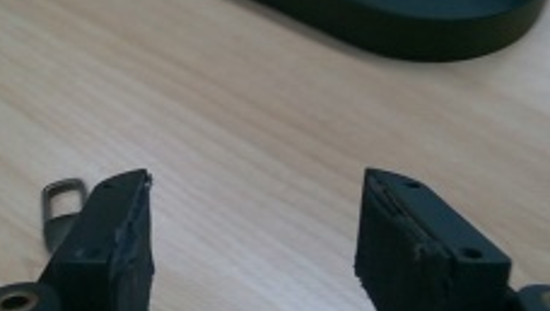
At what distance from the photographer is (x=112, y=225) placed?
0.08m

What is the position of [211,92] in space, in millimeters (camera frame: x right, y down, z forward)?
(-35, -33, 280)

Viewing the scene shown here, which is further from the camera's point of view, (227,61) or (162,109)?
(227,61)

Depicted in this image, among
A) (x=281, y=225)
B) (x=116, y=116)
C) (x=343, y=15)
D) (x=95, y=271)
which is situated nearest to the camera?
(x=95, y=271)

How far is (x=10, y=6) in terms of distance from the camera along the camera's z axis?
32.2 centimetres

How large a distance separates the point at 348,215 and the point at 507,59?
133 millimetres

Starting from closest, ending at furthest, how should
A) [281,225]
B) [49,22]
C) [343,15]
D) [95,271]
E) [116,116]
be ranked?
1. [95,271]
2. [281,225]
3. [116,116]
4. [343,15]
5. [49,22]

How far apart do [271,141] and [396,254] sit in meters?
0.18

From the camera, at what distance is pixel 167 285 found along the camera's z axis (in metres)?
0.22

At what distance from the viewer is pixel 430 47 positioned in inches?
11.22

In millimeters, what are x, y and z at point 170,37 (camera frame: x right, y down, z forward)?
(-62, -69, 304)

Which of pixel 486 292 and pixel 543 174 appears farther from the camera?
pixel 543 174

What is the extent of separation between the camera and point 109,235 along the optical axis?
0.07 meters

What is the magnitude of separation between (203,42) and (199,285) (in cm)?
14.8

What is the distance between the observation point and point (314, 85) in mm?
283

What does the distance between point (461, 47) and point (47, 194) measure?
22.2 cm

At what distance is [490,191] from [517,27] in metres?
0.10

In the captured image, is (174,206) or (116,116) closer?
(174,206)

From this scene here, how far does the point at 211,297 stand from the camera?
0.21 metres

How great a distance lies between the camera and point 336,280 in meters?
0.22

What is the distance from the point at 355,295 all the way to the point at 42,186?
0.15 m

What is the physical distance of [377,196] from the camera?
9.5 centimetres

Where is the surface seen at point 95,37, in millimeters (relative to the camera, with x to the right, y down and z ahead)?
(-107, -70, 304)
